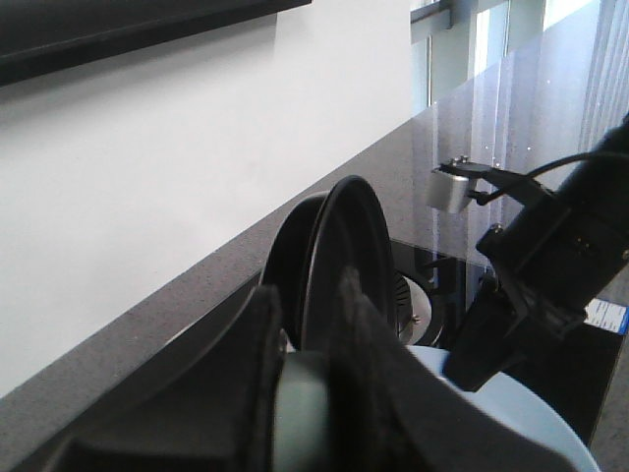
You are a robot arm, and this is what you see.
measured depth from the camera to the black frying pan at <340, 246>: 297mm
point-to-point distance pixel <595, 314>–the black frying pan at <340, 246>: 359mm
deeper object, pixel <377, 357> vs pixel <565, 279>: pixel <565, 279>
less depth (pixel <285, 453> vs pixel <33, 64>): pixel <285, 453>
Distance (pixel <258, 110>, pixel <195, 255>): 226mm
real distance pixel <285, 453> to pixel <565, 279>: 244mm
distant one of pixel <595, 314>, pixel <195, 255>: pixel <195, 255>
